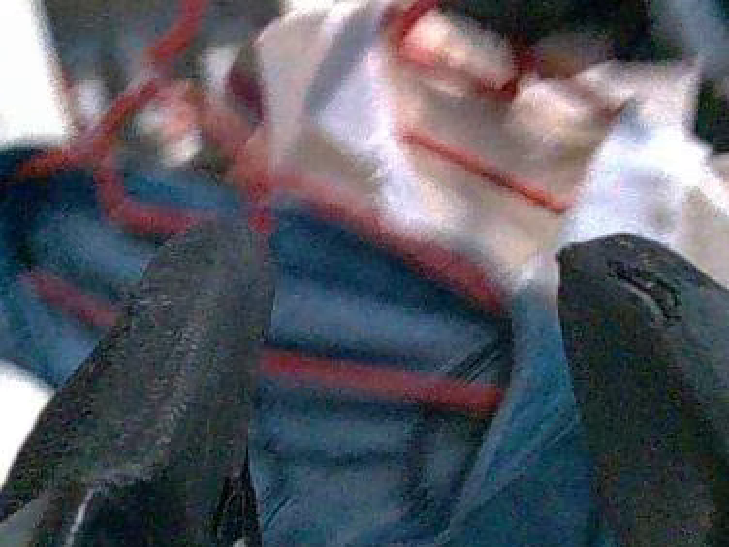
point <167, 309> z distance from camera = 7.5 cm.
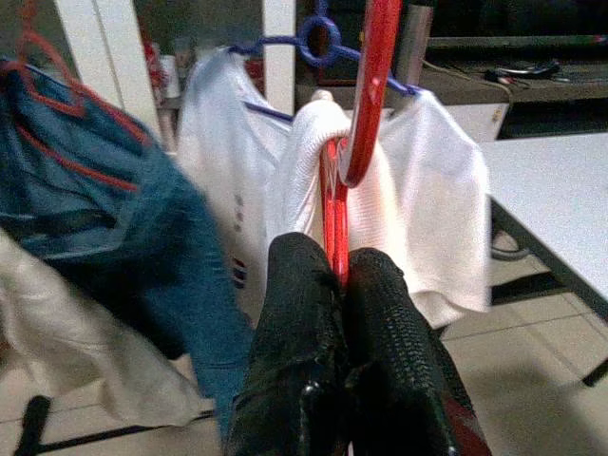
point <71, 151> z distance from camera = 34.9 cm.
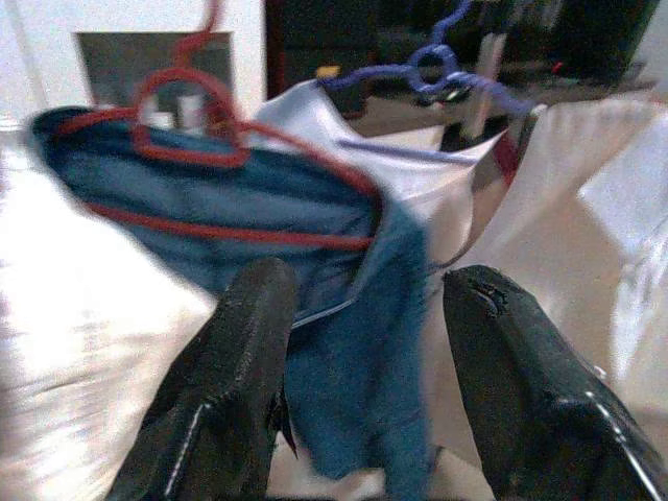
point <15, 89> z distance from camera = 58.1 cm.
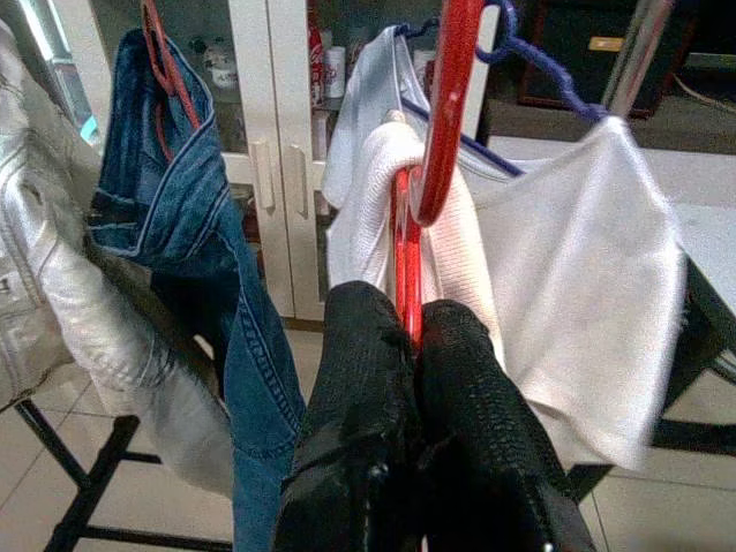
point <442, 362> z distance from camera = 7.2 cm.
